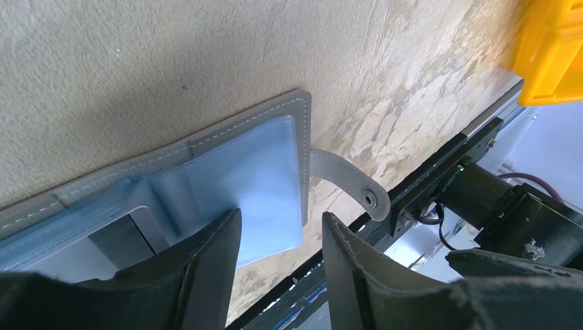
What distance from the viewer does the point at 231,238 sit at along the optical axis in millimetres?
121

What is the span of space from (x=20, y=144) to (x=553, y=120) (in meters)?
0.680

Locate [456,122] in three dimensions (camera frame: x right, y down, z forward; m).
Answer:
(0.167, -0.047, 0.306)

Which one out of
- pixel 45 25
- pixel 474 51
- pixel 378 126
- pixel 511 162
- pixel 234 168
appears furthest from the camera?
pixel 511 162

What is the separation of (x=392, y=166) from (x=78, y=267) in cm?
23.1

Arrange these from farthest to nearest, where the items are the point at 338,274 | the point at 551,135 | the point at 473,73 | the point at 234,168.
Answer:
the point at 551,135
the point at 473,73
the point at 234,168
the point at 338,274

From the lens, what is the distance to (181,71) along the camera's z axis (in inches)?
3.76

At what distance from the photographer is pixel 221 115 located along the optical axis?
115 mm

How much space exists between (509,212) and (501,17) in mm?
189

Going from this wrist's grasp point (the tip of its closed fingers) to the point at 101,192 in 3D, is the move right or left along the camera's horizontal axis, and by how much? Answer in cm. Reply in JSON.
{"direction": "left", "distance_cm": 5.8}

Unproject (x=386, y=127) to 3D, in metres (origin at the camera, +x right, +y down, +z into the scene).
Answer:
(0.065, -0.029, 0.211)

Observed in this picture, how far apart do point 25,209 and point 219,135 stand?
0.064 m

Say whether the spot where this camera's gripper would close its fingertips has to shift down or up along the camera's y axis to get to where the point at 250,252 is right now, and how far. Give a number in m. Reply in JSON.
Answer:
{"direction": "down", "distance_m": 0.024}

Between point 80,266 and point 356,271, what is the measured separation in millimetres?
92

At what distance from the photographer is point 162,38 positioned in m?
0.086

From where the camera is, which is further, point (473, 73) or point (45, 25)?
point (473, 73)

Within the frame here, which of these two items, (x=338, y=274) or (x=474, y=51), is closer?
(x=338, y=274)

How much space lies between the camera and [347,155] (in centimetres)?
19.8

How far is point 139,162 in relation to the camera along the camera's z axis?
0.339ft

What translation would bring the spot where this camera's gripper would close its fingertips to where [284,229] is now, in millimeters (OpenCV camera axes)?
(1, 12, 24)

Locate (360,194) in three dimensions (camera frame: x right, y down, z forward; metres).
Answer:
(0.034, 0.014, 0.157)

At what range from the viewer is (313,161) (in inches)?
6.68

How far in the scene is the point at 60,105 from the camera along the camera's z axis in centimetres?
8.0

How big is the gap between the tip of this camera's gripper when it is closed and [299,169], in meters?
0.026

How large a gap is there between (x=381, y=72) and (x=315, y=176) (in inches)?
2.77

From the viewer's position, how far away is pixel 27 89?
0.074 metres

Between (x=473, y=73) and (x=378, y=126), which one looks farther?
(x=473, y=73)
